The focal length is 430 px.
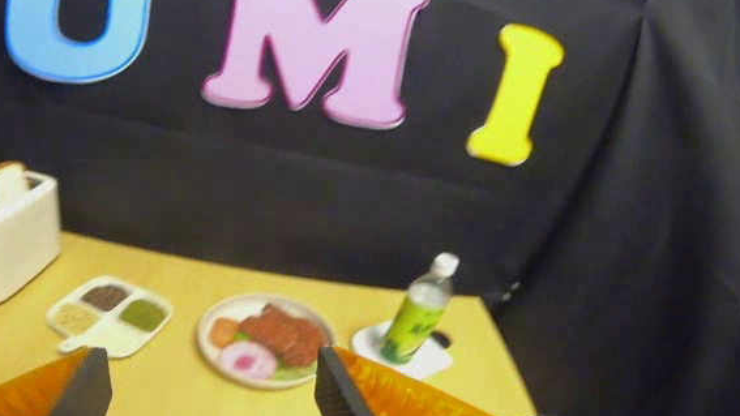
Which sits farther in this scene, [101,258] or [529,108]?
[529,108]

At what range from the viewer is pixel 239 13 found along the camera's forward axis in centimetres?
60.5

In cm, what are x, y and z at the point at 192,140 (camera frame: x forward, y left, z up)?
(69.1, 30.5, 13.7)

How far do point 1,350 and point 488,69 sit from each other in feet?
3.136

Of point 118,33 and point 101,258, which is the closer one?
point 118,33

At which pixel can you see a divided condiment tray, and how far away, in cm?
(110, 313), 52.3 cm

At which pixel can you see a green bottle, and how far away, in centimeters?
[419,309], 55.3 centimeters

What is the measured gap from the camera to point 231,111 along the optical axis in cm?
68.3

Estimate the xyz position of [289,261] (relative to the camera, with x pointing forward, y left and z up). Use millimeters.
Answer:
(858, 161, -126)

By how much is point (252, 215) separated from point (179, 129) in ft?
0.765

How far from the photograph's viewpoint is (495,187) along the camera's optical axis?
0.886 m

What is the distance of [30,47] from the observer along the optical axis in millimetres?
524

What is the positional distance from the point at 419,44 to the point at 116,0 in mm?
528

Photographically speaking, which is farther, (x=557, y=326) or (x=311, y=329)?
(x=557, y=326)

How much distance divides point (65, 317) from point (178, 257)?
29.1 centimetres

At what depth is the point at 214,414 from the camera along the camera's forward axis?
0.444 metres

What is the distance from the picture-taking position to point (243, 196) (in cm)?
76.4

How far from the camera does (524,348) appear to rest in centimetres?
102.4

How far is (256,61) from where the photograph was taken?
652mm
